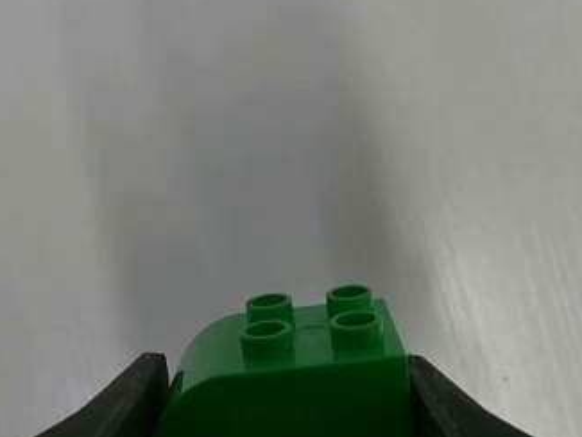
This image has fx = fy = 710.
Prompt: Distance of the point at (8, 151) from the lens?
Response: approx. 25.0 centimeters

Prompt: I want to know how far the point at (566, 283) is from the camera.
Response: approx. 23.3 centimeters

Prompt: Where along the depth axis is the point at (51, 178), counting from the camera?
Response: approx. 24.9 centimeters

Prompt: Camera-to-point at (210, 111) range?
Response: approx. 24.5 centimeters

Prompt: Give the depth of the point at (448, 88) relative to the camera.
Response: approx. 23.9 centimeters

